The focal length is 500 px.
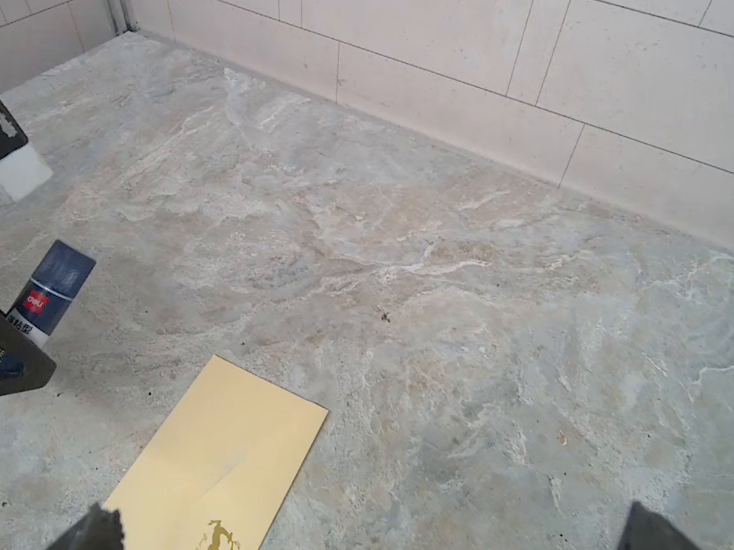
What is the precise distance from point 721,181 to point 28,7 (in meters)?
0.927

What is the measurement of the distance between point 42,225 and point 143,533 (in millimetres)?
326

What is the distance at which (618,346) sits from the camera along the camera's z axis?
1.553 feet

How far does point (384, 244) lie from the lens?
0.534 metres

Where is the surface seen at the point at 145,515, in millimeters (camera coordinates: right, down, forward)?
(-151, 153, 353)

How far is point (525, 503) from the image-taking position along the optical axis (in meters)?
0.378

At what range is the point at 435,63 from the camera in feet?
2.081

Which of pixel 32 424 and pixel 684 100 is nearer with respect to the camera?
pixel 32 424

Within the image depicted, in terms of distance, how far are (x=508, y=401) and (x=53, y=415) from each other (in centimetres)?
36.2

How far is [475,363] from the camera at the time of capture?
451 millimetres

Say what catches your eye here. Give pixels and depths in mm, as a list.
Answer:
- blue glue stick [49, 294]: 293 mm

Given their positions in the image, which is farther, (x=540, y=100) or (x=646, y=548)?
(x=540, y=100)

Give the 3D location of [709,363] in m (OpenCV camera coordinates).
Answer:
(0.318, 0.076, 0.469)

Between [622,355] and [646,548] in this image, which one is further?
[622,355]

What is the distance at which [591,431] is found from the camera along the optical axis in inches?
16.43

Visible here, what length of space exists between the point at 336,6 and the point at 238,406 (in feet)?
1.631

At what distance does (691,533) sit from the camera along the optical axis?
1.224 feet

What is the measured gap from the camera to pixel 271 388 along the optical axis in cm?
41.8
